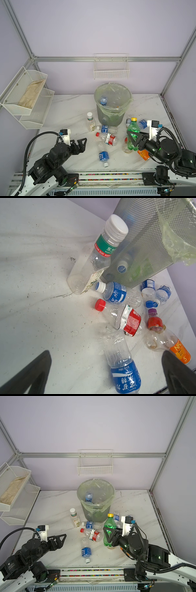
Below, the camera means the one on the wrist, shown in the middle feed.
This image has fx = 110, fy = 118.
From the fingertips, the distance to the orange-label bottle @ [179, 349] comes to 42.7 centimetres.
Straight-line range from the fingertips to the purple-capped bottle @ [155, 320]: 35.4 centimetres.
